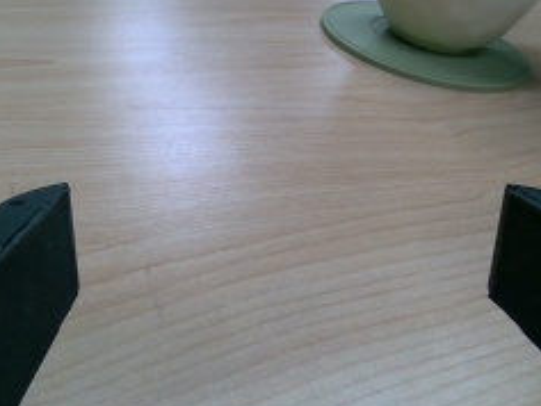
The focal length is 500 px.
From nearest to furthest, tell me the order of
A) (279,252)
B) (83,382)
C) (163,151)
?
(83,382)
(279,252)
(163,151)

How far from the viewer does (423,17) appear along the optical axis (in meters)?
0.34

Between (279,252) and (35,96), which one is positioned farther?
(35,96)

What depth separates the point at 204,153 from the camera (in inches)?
8.97

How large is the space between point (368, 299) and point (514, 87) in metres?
0.25

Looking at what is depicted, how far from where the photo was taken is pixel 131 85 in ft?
0.86

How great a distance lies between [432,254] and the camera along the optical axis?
20.4 centimetres

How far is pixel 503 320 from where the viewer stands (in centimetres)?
18.3

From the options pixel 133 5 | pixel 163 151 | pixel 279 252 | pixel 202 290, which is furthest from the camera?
pixel 133 5

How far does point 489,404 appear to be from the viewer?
0.16 metres

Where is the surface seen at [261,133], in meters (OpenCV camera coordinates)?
(-0.005, -0.035, 0.250)

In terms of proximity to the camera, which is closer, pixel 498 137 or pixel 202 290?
pixel 202 290

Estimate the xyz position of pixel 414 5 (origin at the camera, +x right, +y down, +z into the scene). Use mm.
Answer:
(97, -135, 337)

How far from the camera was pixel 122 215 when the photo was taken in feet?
0.62

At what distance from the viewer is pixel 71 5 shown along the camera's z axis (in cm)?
33.4

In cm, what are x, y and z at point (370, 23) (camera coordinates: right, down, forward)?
(7.9, -14.2, 39.1)

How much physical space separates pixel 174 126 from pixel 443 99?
0.18m

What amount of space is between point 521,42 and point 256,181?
33.7 centimetres

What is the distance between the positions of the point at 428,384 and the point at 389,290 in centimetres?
3.6

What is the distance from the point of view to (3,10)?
0.31 meters

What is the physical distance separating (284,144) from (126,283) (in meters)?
0.11
